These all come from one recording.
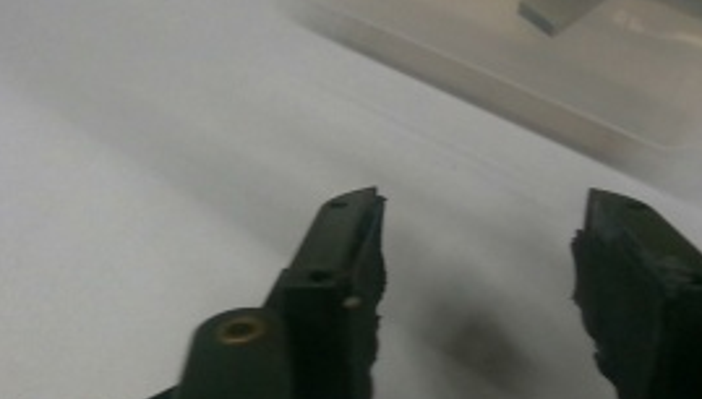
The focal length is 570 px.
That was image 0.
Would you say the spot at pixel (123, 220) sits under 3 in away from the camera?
No
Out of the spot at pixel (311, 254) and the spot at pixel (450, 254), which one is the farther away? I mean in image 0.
The spot at pixel (450, 254), I'd say.
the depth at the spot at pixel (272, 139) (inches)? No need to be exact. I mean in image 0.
It's 6 in away.
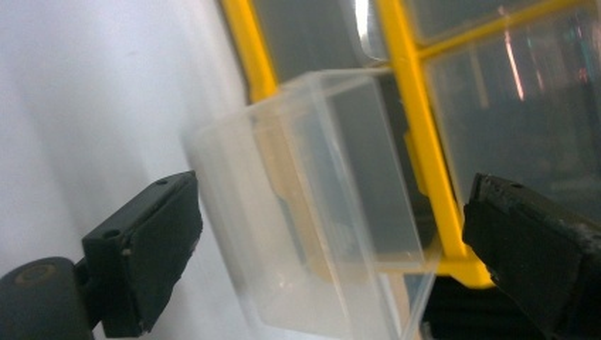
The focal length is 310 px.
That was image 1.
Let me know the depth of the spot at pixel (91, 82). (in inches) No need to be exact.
About 6 in.
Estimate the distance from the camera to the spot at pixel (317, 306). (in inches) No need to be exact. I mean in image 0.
3 in.
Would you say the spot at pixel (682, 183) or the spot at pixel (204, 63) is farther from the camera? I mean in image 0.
The spot at pixel (204, 63) is further away.
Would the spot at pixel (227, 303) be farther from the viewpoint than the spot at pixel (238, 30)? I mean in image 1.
No
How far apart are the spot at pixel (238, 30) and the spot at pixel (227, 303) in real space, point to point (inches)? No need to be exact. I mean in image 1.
About 7 in apart.
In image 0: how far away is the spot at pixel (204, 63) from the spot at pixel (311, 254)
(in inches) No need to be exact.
5 in
